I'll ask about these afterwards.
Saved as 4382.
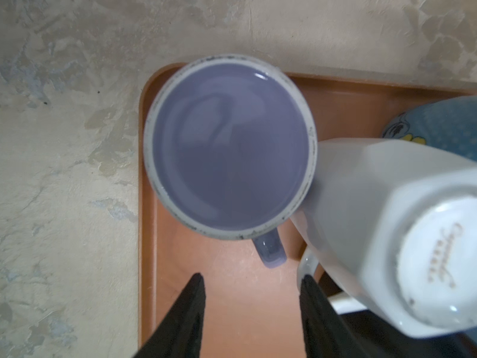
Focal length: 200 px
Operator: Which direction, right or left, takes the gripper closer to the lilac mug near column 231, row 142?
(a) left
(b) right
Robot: a
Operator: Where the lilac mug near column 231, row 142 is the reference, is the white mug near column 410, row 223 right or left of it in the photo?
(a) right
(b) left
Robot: a
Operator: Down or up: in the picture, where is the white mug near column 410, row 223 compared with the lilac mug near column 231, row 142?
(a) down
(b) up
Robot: a
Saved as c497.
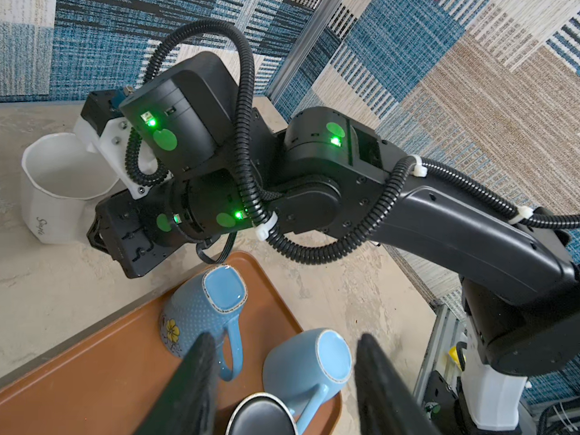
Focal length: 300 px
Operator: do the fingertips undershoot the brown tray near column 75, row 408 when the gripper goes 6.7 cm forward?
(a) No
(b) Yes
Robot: b
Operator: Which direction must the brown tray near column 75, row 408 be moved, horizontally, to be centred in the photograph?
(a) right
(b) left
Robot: a
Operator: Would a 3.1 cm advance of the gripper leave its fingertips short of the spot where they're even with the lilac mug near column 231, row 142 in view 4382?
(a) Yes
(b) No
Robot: b
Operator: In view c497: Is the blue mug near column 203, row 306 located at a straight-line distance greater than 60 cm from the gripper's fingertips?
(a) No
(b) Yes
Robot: a
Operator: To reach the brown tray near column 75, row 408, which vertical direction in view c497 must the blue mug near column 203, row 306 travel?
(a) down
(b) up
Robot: a
